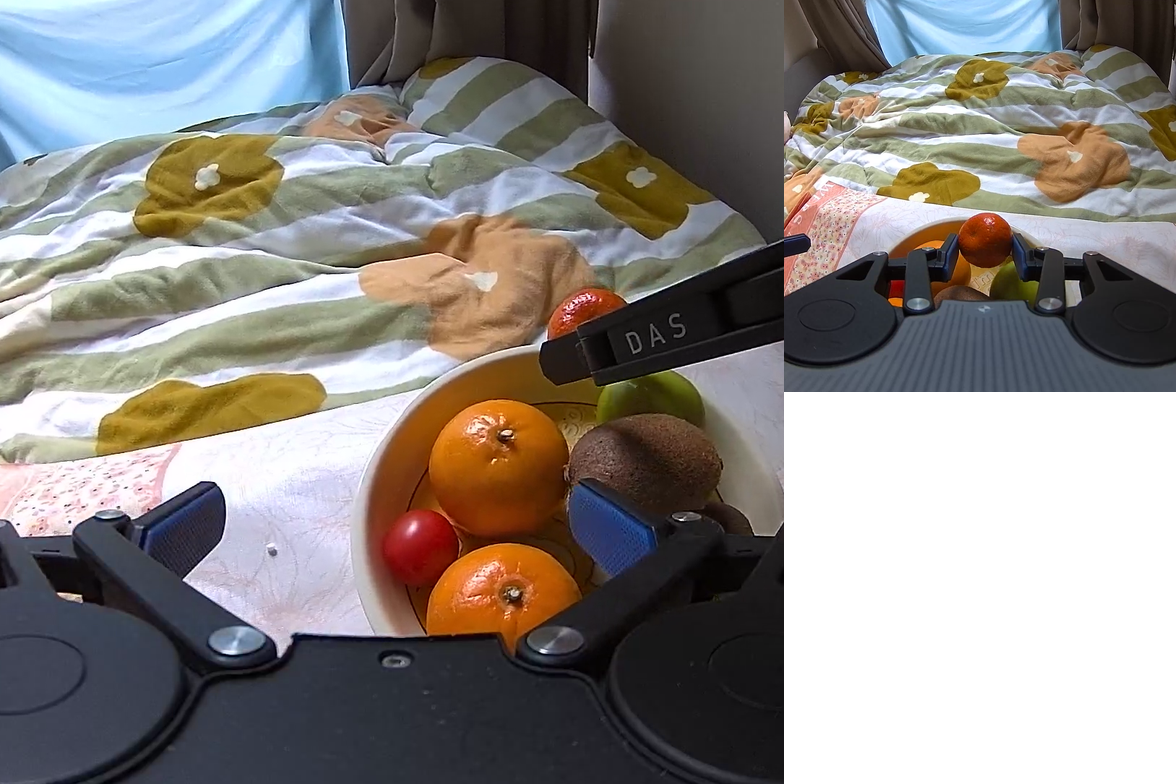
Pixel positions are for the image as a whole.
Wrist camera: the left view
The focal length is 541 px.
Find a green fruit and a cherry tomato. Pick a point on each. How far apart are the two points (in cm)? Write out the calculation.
Green fruit: pixel (651, 397), depth ≈ 22.6 cm
Cherry tomato: pixel (420, 546), depth ≈ 20.9 cm
Gap across the image ≈ 12.1 cm
Depth gap = 22.6 - 20.9 = 1.7 cm
Straight-line distance = √(gap across the image² + depth gap²) = √(12.1² + 1.7²) = 12.2 cm
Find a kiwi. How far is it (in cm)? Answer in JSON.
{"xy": [643, 459], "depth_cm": 18.3}
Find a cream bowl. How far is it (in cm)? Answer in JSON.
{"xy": [376, 499], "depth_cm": 22.6}
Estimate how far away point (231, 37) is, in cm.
112.8
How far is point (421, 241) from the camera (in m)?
0.708
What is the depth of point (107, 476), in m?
0.290
